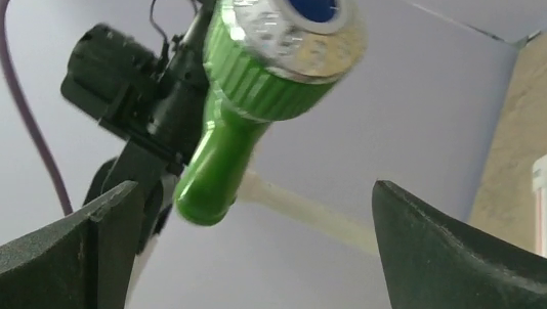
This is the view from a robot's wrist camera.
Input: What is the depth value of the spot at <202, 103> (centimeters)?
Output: 33.9 centimeters
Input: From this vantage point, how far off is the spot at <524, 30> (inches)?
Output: 30.8 inches
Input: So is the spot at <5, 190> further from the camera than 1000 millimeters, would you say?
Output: No
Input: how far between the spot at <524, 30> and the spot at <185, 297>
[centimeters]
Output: 73.4 centimeters
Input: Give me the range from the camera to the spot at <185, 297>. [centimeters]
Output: 69.6 centimeters
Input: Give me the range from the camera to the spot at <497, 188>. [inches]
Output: 27.1 inches
